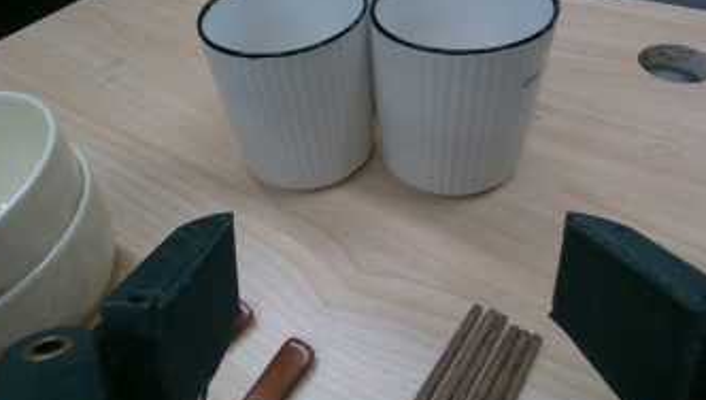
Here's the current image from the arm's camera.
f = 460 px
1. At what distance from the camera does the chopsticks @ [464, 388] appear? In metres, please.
0.191 metres
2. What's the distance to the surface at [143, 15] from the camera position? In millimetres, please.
459 millimetres
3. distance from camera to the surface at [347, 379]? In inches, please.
8.0 inches
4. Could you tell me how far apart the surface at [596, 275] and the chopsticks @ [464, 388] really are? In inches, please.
5.0 inches
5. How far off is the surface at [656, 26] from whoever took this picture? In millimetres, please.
361 millimetres
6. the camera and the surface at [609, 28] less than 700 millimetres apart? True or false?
true
